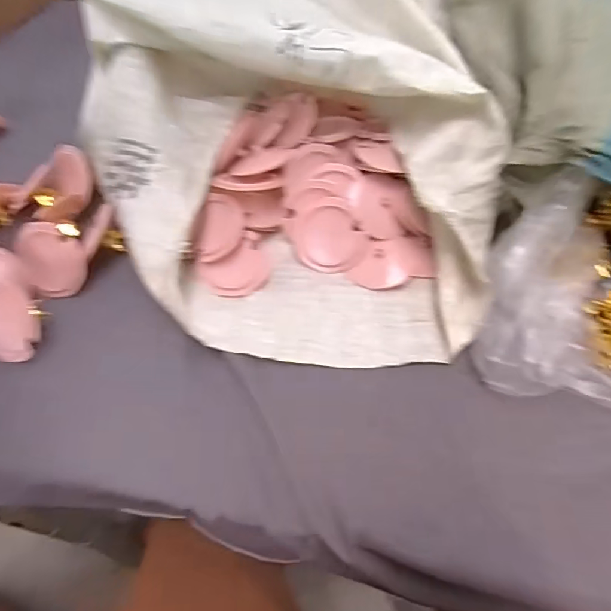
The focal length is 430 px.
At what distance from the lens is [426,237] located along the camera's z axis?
0.461 metres

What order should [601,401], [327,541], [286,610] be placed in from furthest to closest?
[286,610] → [601,401] → [327,541]

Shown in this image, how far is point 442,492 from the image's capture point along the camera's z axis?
1.078 feet

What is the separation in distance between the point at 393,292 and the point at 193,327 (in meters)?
0.203

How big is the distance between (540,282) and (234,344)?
28.4 centimetres

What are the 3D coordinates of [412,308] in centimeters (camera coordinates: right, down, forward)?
(10.7, 0.3, 43.3)

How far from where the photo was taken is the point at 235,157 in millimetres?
495

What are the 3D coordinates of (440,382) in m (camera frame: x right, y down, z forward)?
(0.118, 0.067, 0.378)

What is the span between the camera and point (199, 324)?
395 millimetres

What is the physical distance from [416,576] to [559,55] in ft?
1.514

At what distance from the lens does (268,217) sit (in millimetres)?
473

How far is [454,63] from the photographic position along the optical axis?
0.459 metres

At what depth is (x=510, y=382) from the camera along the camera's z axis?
375 millimetres

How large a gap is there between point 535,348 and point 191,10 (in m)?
0.482

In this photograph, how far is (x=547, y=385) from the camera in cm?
37.1

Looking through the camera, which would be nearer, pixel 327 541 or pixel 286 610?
pixel 327 541

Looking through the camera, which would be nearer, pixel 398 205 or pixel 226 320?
pixel 226 320

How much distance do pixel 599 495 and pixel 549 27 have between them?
1.456ft

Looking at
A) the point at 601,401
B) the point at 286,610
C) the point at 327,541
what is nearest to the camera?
the point at 327,541

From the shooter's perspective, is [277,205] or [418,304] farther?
[277,205]

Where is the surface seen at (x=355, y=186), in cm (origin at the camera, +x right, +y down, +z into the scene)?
(5.5, -13.0, 47.6)

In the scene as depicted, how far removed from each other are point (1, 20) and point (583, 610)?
3.821 feet

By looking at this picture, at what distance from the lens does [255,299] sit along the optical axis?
434 mm
